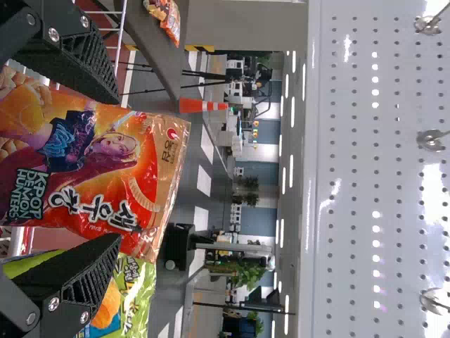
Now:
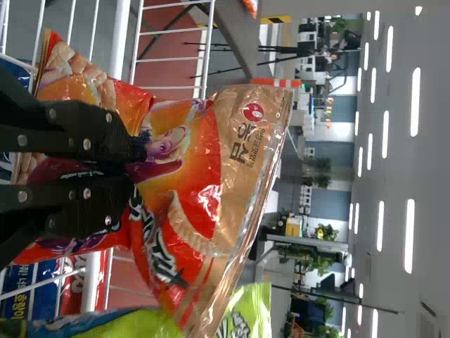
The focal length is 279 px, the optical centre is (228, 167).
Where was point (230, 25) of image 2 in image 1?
[153, 52]
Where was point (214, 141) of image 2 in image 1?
moved
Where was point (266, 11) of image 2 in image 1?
[192, 40]
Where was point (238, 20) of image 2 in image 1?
[161, 47]
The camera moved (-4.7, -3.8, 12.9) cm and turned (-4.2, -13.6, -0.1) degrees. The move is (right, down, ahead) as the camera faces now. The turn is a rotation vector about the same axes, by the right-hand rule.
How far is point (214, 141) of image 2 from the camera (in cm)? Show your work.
Match in image 1: it moved, so can't triangulate
Depth by eye ≈ 16.0 cm
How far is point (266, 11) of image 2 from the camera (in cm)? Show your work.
Match in image 1: (192, 40)
Lens distortion: small
Without the rotation = (192, 40) rotated by (4.2, 13.6, 0.1) degrees = (259, 15)
Shift in x = 259 - 266 = -7 px, too small to triangulate
Depth by eye ≈ 205.4 cm
